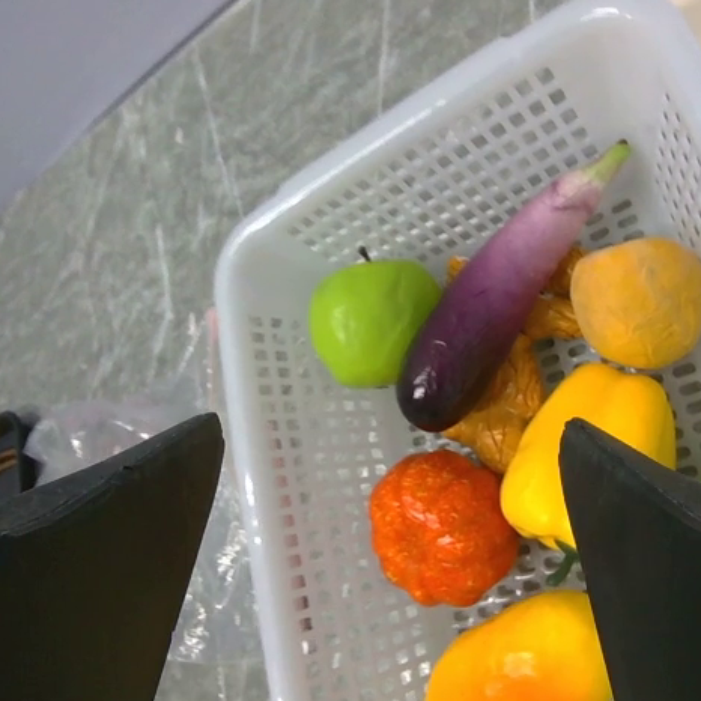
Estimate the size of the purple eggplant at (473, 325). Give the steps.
Real size: about 14.7 cm
Edges: (413, 424), (570, 171)
Size in the image = sqrt((570 - 413)^2 + (424 - 171)^2) = 298 px
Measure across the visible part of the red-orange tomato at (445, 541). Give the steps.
Real size: about 7.9 cm
Edges: (415, 454), (467, 605)
Size in the image = sqrt((467 - 415)^2 + (605 - 454)^2) = 160 px
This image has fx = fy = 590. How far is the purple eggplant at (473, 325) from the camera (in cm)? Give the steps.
Distance from the camera = focal length * real size / size in the image = 590 * 14.7 / 298 = 29.1 cm
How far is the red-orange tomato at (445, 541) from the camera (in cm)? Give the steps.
Distance from the camera = focal length * real size / size in the image = 590 * 7.9 / 160 = 29.1 cm
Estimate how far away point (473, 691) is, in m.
0.27
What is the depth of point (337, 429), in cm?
35.7
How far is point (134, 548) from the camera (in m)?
0.10
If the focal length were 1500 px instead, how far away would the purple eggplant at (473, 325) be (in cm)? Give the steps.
Distance from the camera = focal length * real size / size in the image = 1500 * 14.7 / 298 = 74.0 cm
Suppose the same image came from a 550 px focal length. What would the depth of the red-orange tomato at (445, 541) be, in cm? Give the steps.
Distance from the camera = focal length * real size / size in the image = 550 * 7.9 / 160 = 27.2 cm
